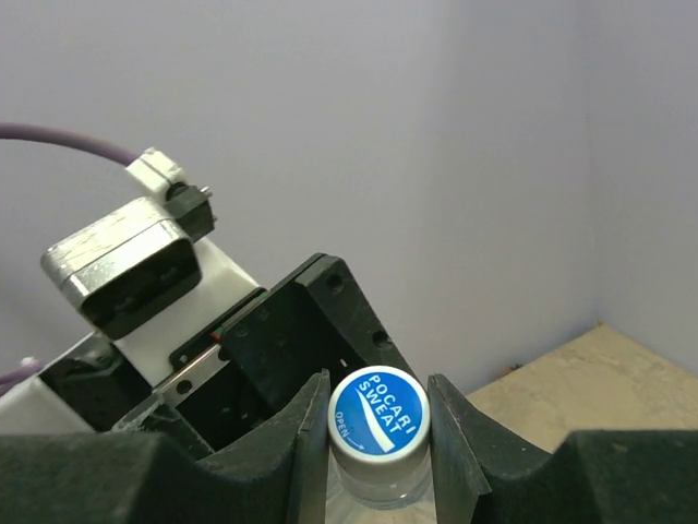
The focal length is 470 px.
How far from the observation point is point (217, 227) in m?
0.694

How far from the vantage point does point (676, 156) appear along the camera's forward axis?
660mm

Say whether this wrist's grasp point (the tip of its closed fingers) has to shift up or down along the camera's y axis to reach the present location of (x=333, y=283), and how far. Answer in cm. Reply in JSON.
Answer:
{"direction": "up", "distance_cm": 2.8}

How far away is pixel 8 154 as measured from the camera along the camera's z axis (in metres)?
0.605

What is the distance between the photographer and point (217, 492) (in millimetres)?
44

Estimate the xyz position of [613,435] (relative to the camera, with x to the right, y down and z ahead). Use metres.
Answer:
(0.019, 0.013, 0.032)

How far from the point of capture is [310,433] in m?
0.091

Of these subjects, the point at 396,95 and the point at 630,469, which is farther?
the point at 396,95

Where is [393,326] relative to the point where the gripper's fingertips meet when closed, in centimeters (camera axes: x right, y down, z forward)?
(6.8, 7.6, 68.3)

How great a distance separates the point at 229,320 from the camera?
203 mm

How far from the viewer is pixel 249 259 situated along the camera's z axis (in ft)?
2.370

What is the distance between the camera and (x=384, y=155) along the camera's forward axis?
72.5 centimetres

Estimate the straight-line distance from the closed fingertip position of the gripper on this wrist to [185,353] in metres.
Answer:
0.095

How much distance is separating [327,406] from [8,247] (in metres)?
0.679

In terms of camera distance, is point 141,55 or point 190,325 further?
point 141,55

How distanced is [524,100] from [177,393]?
735 mm

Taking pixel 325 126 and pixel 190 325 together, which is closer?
pixel 190 325

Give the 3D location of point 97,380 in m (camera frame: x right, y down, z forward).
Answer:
(-0.152, 0.072, 0.298)

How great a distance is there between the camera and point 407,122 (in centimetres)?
71.8

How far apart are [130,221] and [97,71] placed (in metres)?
0.531

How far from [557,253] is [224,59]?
66.0 cm

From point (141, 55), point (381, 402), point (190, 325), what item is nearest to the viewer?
point (381, 402)

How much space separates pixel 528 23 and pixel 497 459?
80.2 centimetres

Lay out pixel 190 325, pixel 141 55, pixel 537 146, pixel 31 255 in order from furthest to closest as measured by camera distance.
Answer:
pixel 537 146
pixel 31 255
pixel 141 55
pixel 190 325

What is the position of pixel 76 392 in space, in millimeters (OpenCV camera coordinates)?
(-171, 82, 310)

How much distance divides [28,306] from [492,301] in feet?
2.383

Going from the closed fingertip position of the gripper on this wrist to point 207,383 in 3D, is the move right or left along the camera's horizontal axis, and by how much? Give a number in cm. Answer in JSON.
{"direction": "left", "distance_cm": 6.9}
